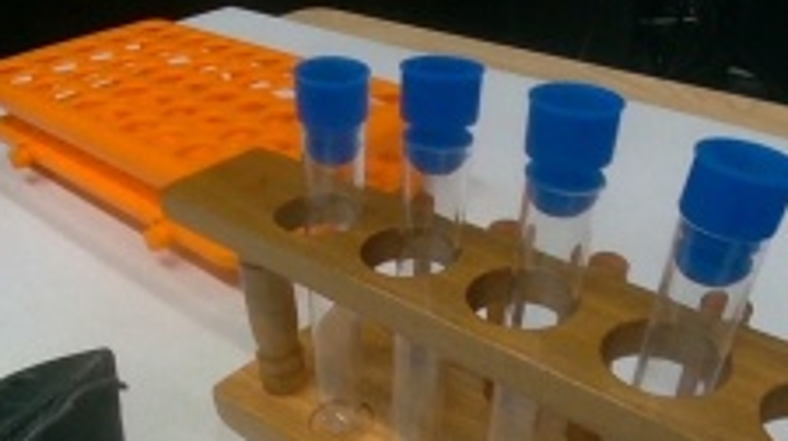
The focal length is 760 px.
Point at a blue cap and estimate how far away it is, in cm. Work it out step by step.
Location: (334, 78)
Edges: (332, 57), (332, 162)
Size in the image = 162 - 57 = 105 px
Physical size ~ 2.2 cm
Depth = focal length * physical size / size in the image = 760 * 2.2 / 105 = 15.9 cm
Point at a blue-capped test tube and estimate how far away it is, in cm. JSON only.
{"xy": [576, 110], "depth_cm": 12.4}
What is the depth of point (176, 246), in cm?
34.1
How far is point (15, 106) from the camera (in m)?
0.383
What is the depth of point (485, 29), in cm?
165.9
